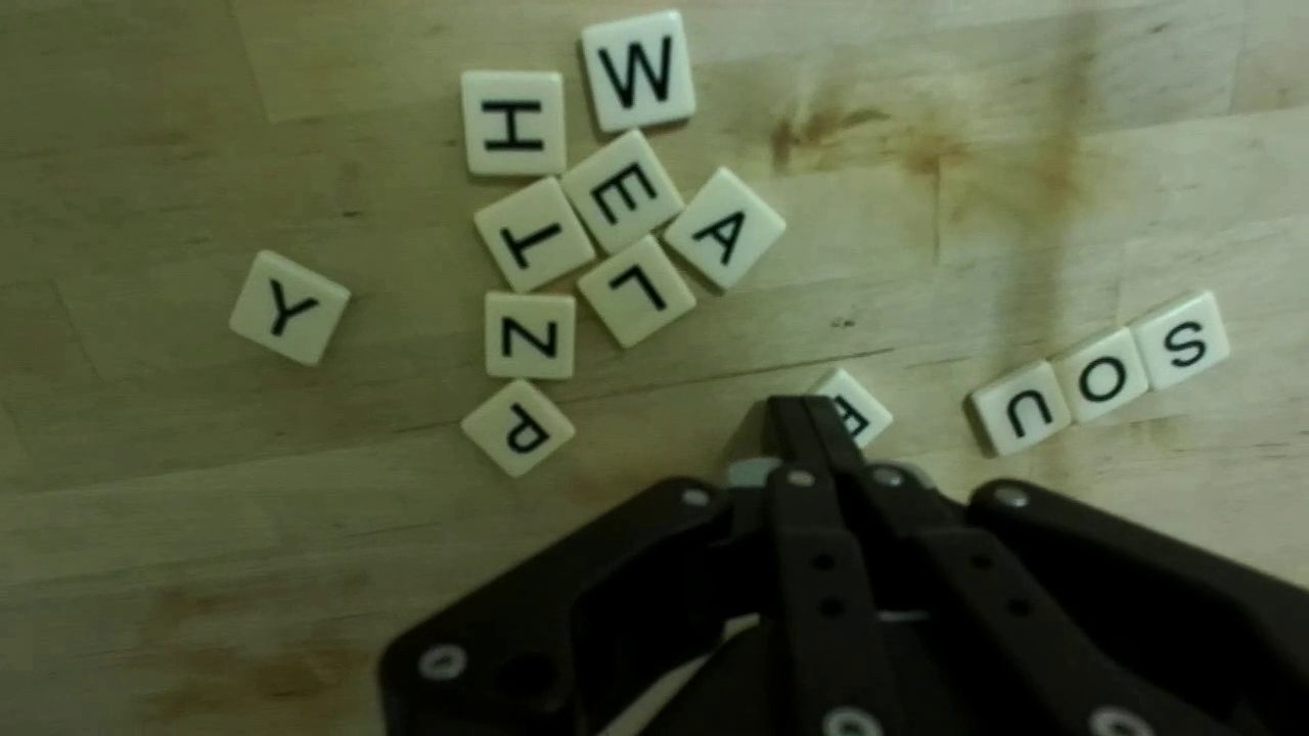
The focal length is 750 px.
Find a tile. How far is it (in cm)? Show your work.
Location: (288, 310)
Endpoints: (270, 348), (306, 269)
Apparent size = √((306 - 270)² + (348 - 269)²) = 87 px
True size ≈ 1.9 cm
Depth = focal length · true size / apparent size = 750 · 1.9 / 87 = 16.4 cm
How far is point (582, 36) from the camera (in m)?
0.137
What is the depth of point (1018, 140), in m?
0.154
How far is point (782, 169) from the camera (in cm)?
15.3
